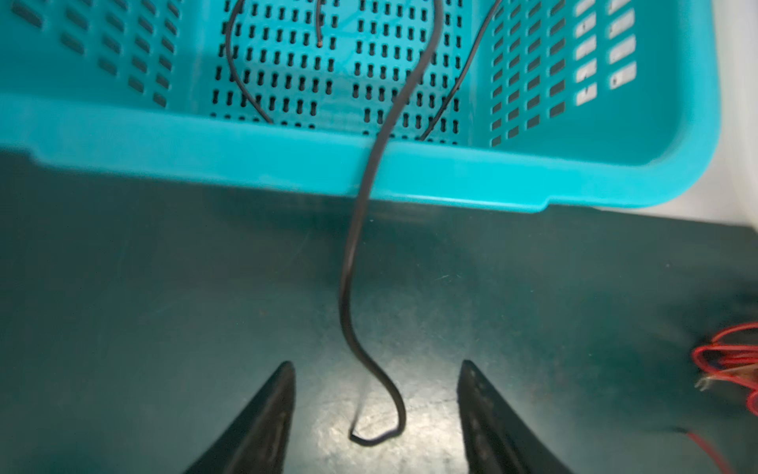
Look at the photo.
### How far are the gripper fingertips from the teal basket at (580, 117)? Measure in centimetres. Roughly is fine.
Around 14 centimetres to the teal basket at (580, 117).

